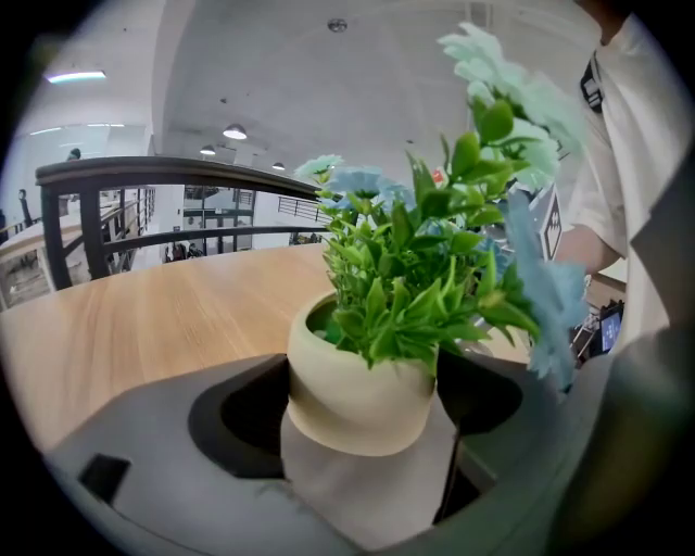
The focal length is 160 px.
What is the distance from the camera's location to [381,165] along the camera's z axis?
5106 millimetres

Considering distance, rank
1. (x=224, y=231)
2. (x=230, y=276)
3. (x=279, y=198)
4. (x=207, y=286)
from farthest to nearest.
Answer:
(x=279, y=198)
(x=224, y=231)
(x=230, y=276)
(x=207, y=286)

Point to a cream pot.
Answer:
(353, 396)

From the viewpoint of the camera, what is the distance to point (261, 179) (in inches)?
20.80

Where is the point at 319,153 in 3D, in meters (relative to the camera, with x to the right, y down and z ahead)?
(-1.311, -4.105, 4.801)

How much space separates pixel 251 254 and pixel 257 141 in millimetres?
6267

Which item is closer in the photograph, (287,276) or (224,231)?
(287,276)

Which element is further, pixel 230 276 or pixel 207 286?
pixel 230 276

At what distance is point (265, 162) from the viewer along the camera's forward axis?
493.5 cm

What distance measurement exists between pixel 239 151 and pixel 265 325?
6780 millimetres

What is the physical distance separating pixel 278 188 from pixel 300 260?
0.389m

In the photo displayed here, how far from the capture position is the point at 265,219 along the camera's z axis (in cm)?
638.6

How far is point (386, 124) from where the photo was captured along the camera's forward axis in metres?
3.257

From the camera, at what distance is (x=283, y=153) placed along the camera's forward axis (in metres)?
4.744

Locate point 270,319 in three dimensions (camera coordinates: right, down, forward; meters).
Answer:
(-0.131, 0.070, 0.224)

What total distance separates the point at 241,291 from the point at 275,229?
22.31 inches

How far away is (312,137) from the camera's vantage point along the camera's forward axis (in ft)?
13.151

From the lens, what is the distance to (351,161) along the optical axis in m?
5.118
